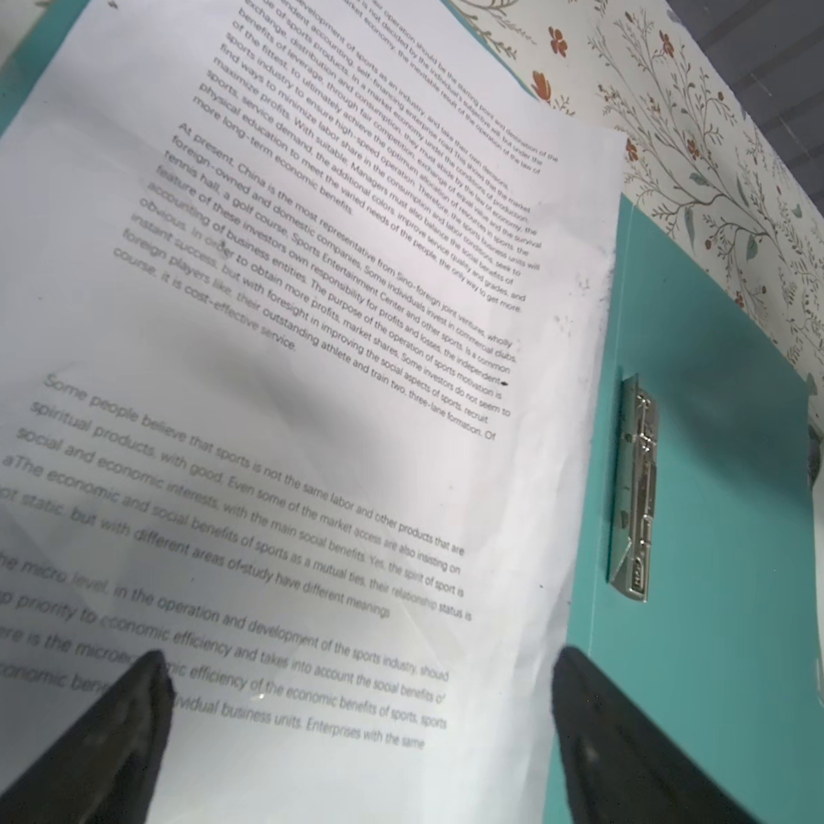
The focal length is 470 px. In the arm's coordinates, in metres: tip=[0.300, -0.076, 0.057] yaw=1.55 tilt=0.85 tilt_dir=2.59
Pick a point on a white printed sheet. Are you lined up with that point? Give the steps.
White printed sheet: at (199, 355)
Spot straight below the gripper: (277, 638)
Gap right in the picture ≈ -0.028 m
Gap up in the picture ≈ 0.072 m
Picture right, in the arm's axes = (cos(yaw), sin(yaw)) = (cos(1.55), sin(1.55)) = (0.021, 1.000)
Picture up, in the arm's axes = (-sin(yaw), cos(yaw)) = (-1.000, 0.021)
Move = gap right * picture right + gap up * picture up = -0.028 * (0.021, 1.000) + 0.072 * (-1.000, 0.021) = (-0.073, -0.026) m
Target = tip + move = (0.300, -0.076) + (-0.073, -0.026) = (0.227, -0.102) m
Length of the move = sqrt((-0.073)^2 + (-0.026)^2) = 0.077 m
Lined up (within 0.02 m)? 0.077 >= 0.02, so no
